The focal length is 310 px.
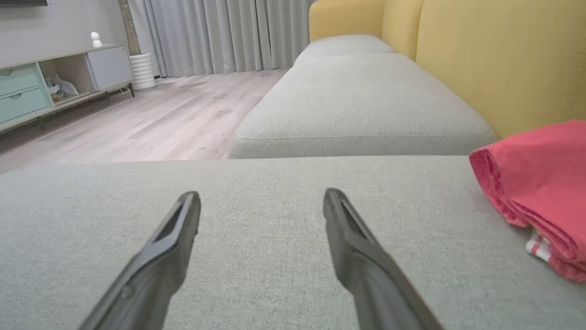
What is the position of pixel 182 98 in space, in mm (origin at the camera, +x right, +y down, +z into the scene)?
(-966, -588, 2618)

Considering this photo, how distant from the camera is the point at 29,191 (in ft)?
1.316

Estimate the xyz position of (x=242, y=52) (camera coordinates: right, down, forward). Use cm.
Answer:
(-58.2, -130.1, 355.2)

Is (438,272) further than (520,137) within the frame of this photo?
No

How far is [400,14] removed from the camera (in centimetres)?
177.3

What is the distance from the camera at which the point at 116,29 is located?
292.1 cm

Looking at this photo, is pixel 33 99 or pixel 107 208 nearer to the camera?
pixel 107 208

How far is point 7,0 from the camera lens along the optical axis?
5.995 feet

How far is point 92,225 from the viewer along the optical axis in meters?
0.303

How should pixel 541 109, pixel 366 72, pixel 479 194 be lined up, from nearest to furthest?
pixel 479 194 → pixel 541 109 → pixel 366 72

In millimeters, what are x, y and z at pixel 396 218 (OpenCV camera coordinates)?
(94, 49, 290)

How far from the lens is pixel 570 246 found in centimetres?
21.1

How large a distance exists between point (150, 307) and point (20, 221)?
0.387m

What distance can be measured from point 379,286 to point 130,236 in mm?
279

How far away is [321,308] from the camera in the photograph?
0.673ft

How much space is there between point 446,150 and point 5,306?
2.150 ft

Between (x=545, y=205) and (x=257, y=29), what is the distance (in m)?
3.585

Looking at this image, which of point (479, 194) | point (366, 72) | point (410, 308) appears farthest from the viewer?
point (366, 72)

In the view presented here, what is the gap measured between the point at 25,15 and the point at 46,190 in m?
2.540

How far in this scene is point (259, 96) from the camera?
2410 mm

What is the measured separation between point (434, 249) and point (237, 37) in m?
3.662

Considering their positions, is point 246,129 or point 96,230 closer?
point 96,230

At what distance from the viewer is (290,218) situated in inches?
11.51
